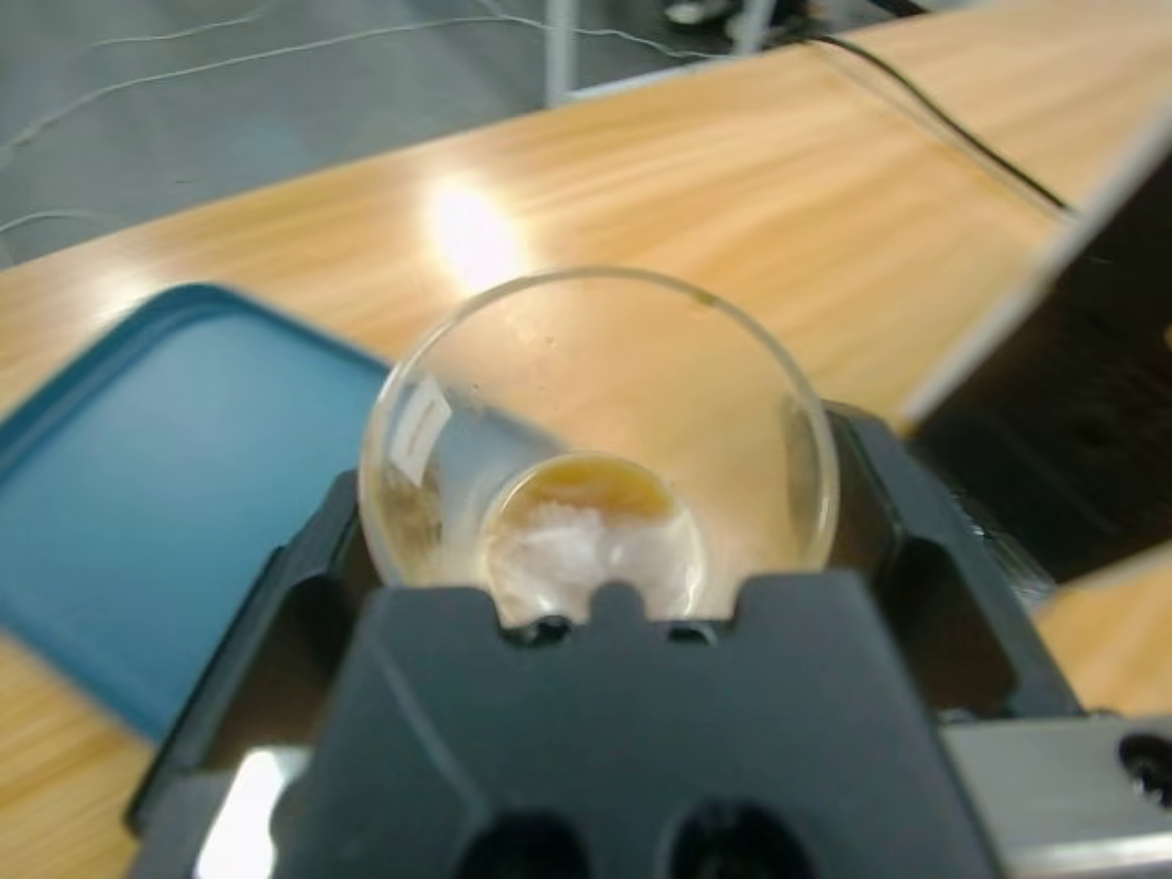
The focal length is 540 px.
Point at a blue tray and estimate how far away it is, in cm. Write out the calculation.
Location: (167, 477)
Opposite edges: (35, 647), (270, 311)
Size in the image = √((270 − 35)² + (647 − 311)²) = 410 px
True size ≈ 16.9 cm
Distance from the camera = focal length × true size ÷ size in the image = 540 × 16.9 ÷ 410 = 22.3 cm
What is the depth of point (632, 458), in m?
0.125
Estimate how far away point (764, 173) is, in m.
0.367
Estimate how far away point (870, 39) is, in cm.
47.4
